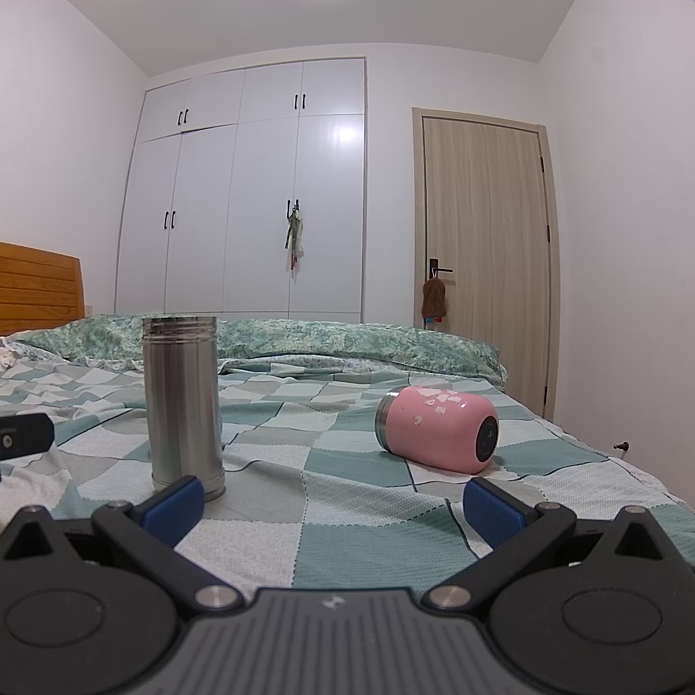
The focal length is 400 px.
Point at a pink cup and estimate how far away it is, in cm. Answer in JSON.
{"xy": [424, 425], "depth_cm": 35.8}
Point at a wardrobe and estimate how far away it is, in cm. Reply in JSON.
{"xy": [228, 148], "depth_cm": 215.3}
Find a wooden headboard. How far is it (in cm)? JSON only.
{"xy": [32, 295], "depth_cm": 153.0}
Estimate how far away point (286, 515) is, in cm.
25.8
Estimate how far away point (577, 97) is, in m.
1.460
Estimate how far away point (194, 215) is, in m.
2.228
